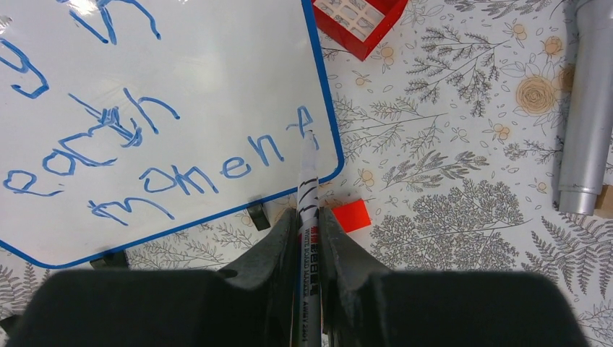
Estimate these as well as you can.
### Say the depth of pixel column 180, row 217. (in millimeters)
Approximately 284 millimetres.

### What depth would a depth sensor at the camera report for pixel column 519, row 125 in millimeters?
314 millimetres or so.

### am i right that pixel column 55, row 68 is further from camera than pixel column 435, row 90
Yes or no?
No

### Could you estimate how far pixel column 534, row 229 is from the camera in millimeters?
Approximately 307 millimetres.

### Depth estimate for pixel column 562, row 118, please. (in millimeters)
Pixel column 562, row 118 sits about 314 millimetres away.

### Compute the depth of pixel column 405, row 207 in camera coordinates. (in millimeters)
I'd say 312 millimetres.

